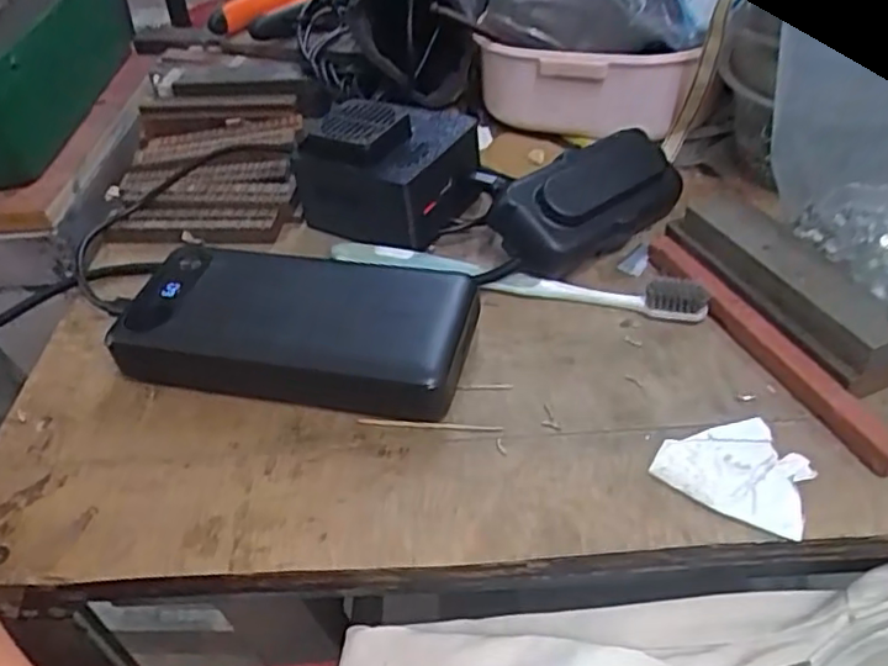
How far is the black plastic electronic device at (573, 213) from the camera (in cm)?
37.4
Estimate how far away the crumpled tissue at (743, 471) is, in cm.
27.7
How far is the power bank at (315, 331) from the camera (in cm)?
33.8
